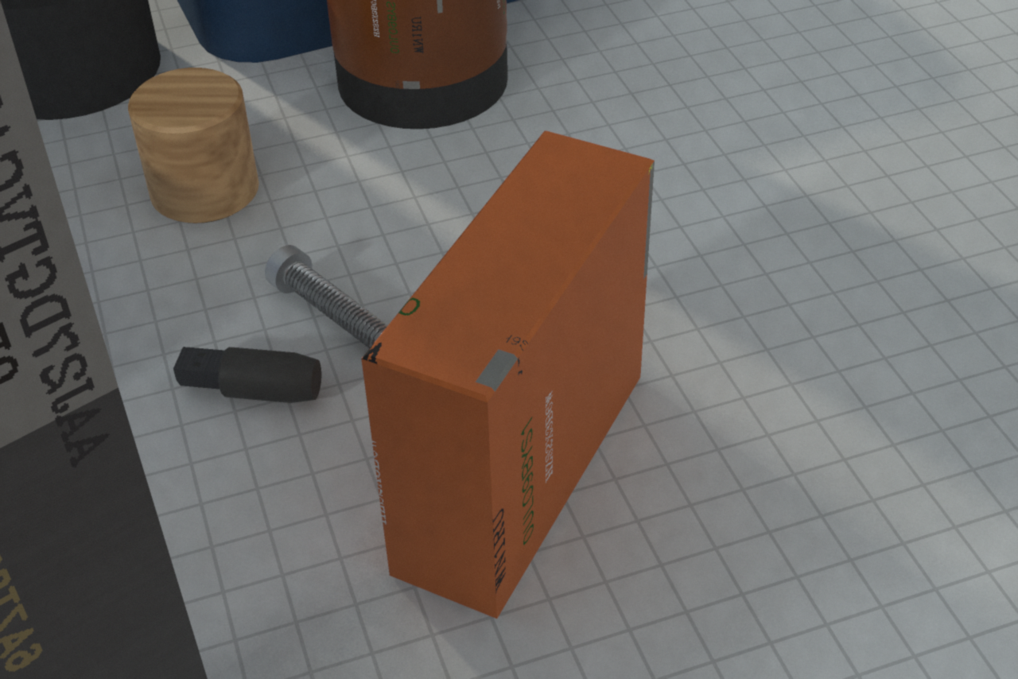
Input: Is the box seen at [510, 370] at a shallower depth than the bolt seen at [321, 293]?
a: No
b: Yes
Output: b
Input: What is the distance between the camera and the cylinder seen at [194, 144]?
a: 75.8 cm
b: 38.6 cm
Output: b
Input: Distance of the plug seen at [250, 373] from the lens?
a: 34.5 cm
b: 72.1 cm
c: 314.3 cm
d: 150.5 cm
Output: a
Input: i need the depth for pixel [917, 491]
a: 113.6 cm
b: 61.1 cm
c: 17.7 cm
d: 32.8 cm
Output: d
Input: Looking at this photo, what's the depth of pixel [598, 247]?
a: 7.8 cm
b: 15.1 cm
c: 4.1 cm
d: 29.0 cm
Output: d
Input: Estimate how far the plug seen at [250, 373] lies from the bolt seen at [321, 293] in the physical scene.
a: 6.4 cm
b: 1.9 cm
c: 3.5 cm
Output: c
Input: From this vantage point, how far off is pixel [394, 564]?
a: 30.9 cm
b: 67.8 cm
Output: a
